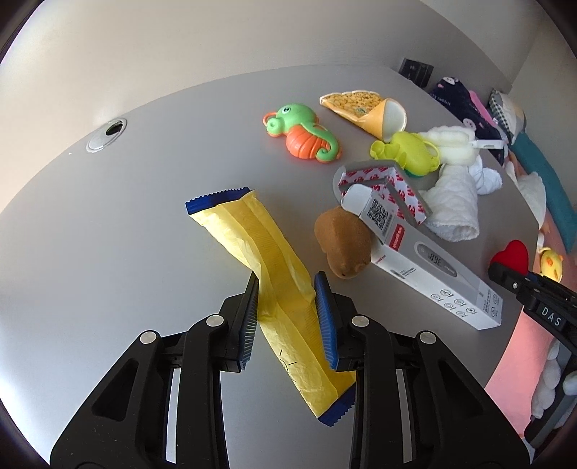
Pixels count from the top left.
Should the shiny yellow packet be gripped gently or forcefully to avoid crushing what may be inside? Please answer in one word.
Gently
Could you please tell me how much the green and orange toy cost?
I can't tell its price from the photo.
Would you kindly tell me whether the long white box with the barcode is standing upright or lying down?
It is lying down on its side.
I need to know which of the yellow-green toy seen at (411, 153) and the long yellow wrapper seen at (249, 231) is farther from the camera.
The yellow-green toy.
